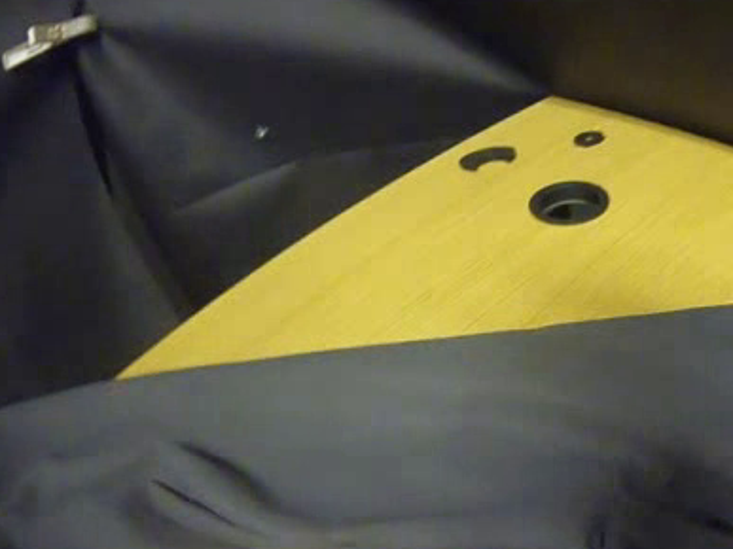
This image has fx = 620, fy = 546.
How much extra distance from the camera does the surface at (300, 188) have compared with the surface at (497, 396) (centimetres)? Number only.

52.5

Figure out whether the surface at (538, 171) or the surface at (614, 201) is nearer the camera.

surface at (614, 201)

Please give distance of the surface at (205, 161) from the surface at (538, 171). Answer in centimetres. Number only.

52.2

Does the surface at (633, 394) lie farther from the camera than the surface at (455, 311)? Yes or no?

No.

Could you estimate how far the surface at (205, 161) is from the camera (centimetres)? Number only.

80.5

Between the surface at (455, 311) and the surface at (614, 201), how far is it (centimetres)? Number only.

14.1

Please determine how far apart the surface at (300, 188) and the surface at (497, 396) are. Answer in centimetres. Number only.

57.9

